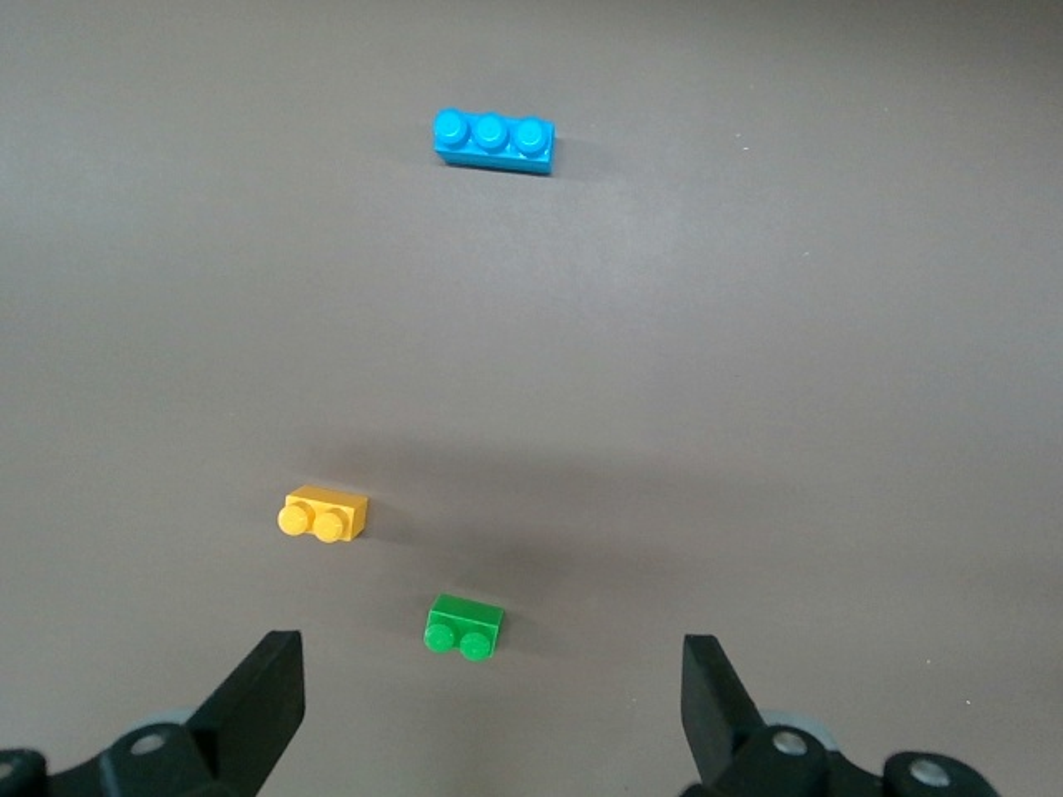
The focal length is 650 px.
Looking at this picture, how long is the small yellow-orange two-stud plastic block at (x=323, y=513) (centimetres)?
Roughly 7 centimetres.
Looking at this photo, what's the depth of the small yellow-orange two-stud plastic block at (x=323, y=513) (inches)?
The camera is 22 inches from the small yellow-orange two-stud plastic block at (x=323, y=513).
